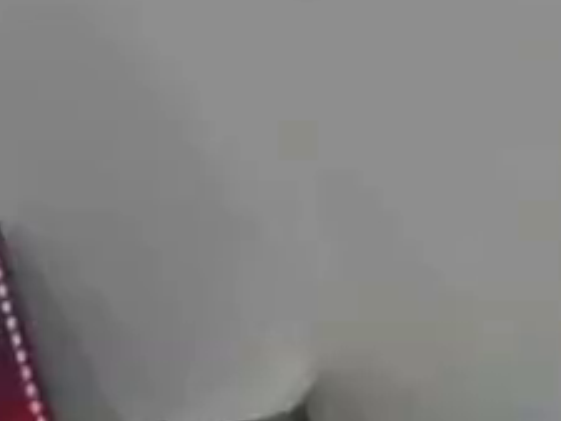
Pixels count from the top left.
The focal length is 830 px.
Point (319, 174) appears at a camera distance of 713 mm.
Point (339, 171) appears at a camera distance of 705 mm.
Point (386, 1) appears at a camera distance of 653 mm.
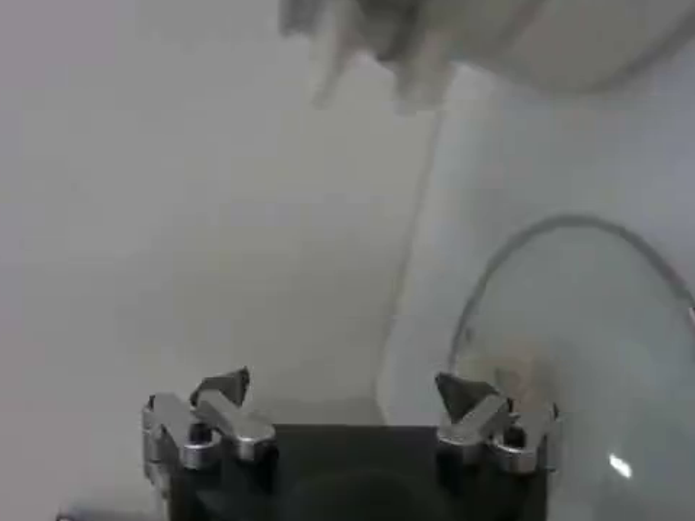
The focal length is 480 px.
Point (415, 395) appears at a camera distance of 592 mm.
Point (311, 315) appears at a camera distance of 695 mm.
Point (324, 263) appears at a camera distance of 677 mm.
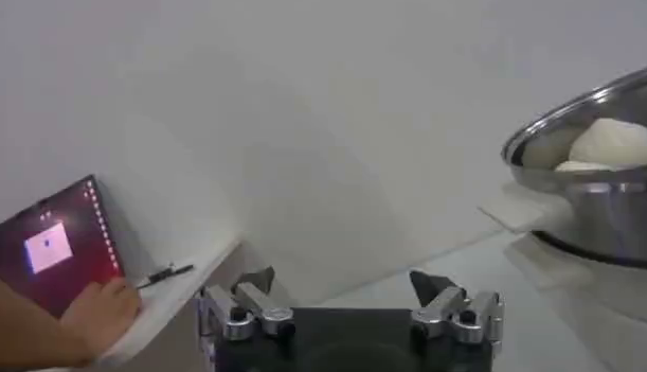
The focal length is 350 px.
Point (609, 182) appears at a camera distance of 224 mm.
Point (199, 226) appears at a camera distance of 736 mm.
Point (572, 140) appears at a camera distance of 400 mm.
